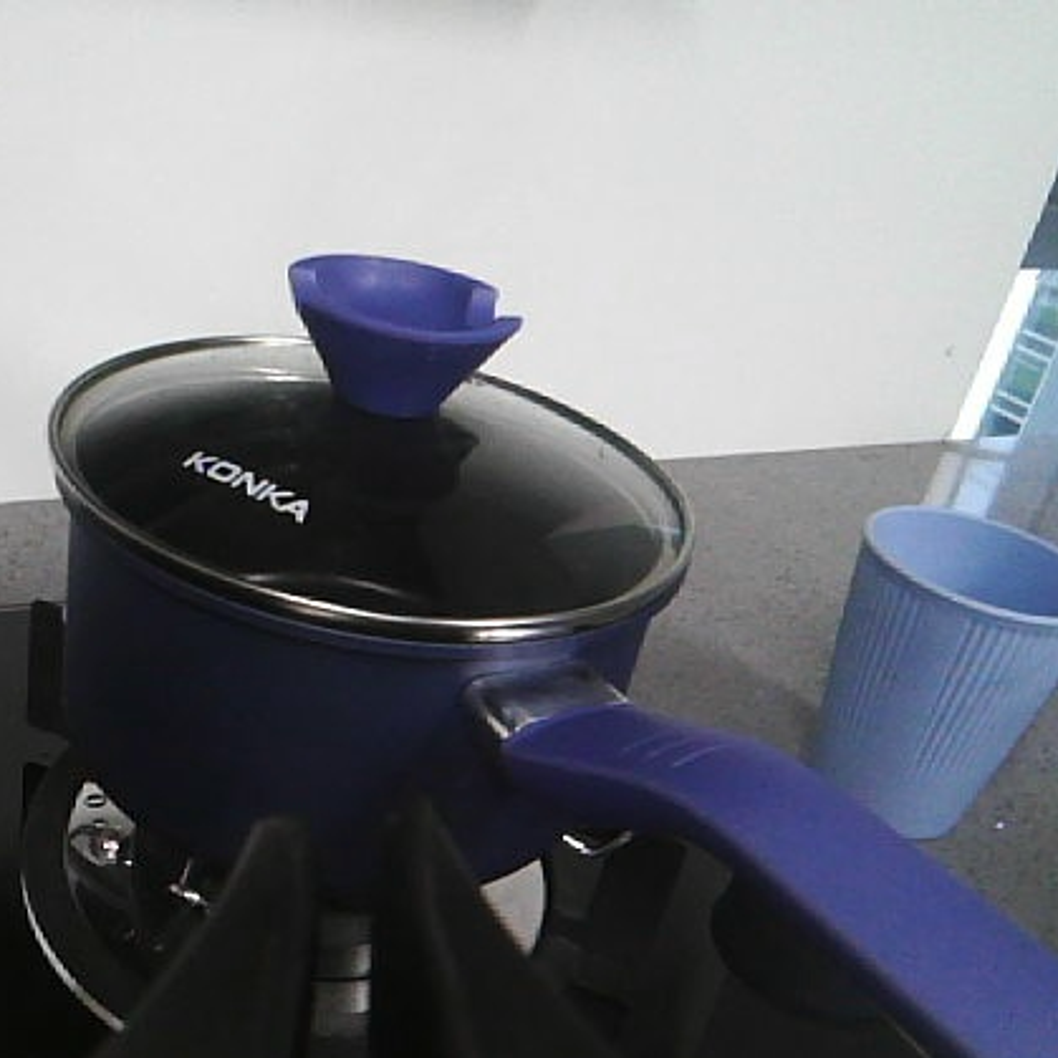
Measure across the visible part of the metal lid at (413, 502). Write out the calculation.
Physical size ≈ 15.9 cm
Endpoints: (51, 430), (685, 557)
Size in pixels = √((685 − 51)² + (557 − 430)²) = 647 px
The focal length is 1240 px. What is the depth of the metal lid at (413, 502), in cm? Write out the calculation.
Depth = focal length × physical size ÷ size in pixels = 1240 × 15.9 ÷ 647 = 30.5 cm
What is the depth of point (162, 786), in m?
0.304
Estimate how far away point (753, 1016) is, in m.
0.372
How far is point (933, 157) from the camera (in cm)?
72.4
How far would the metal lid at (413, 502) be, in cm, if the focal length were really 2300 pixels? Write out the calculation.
Depth = focal length × physical size ÷ size in pixels = 2300 × 15.9 ÷ 647 = 56.5 cm
